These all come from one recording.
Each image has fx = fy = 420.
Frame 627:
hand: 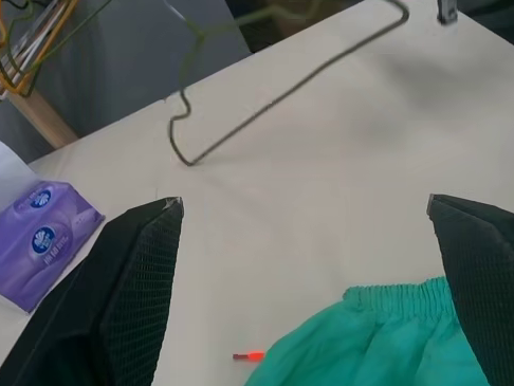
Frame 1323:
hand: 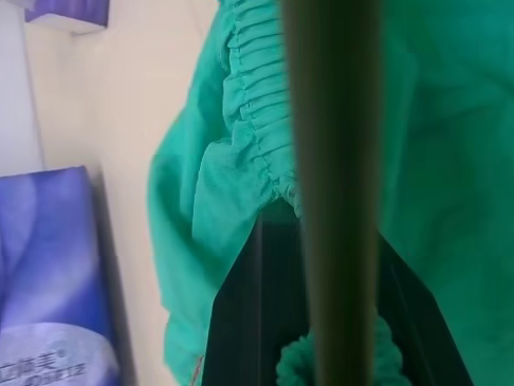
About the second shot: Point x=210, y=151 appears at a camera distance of four inches.
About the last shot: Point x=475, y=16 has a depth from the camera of six inches.
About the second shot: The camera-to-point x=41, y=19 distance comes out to eighteen inches.
